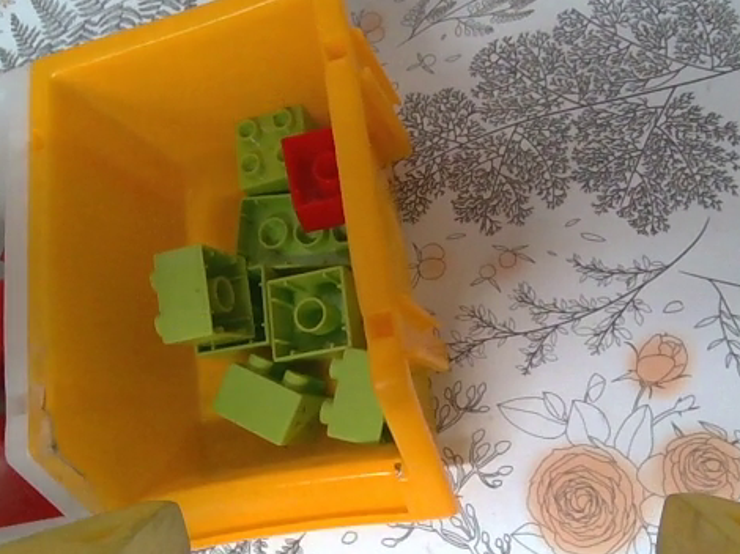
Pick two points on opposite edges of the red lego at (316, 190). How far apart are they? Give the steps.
Real size: about 3.7 cm
Edges: (305, 132), (324, 228)
Size in the image = sqrt((324 - 305)^2 + (228 - 132)^2) = 98 px
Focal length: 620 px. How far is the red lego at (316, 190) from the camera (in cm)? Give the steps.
Depth = focal length * real size / size in the image = 620 * 3.7 / 98 = 23.4 cm
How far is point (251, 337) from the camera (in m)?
0.23
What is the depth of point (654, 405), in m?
0.22
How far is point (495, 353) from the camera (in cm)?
23.5
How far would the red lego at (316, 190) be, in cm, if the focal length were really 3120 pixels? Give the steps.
Depth = focal length * real size / size in the image = 3120 * 3.7 / 98 = 117.8 cm
